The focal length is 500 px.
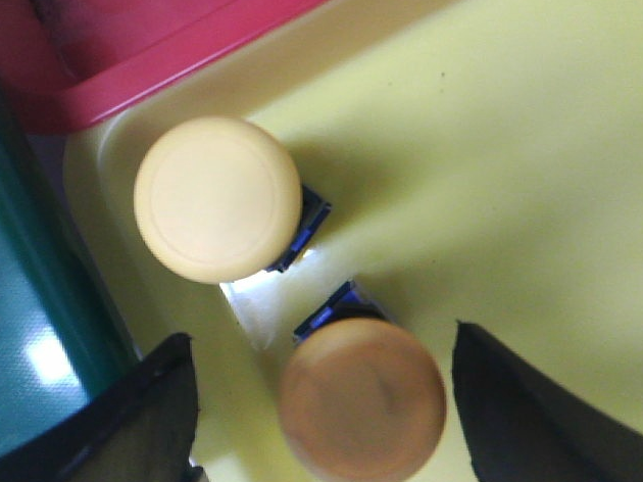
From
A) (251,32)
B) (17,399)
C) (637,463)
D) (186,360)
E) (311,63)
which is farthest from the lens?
(311,63)

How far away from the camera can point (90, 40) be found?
194 mm

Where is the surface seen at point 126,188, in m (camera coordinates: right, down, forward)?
(-0.067, -0.018, 0.173)

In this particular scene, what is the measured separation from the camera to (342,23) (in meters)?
0.167

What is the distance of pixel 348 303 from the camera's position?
0.582 ft

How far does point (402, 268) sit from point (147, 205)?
0.337ft

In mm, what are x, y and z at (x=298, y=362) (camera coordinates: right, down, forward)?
(-5, 28, 117)

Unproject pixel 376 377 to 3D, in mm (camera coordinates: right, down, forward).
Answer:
(12, 31, 114)

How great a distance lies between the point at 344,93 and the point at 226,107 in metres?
0.044

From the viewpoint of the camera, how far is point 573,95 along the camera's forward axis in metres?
0.183

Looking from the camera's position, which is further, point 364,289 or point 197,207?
point 364,289

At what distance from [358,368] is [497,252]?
94mm

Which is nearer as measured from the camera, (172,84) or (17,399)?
(17,399)

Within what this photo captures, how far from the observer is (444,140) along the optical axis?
18.6cm

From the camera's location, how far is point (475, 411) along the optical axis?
103 millimetres

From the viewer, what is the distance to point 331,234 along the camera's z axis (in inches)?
7.48

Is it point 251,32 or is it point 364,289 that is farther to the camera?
point 364,289

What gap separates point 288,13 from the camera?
0.517ft

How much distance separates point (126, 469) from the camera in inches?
3.07

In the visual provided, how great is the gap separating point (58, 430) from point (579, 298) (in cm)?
17.1

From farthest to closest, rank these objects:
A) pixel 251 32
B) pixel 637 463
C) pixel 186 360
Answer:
pixel 251 32, pixel 186 360, pixel 637 463

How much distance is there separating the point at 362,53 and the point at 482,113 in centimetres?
4.9

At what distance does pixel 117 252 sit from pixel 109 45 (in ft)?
0.285
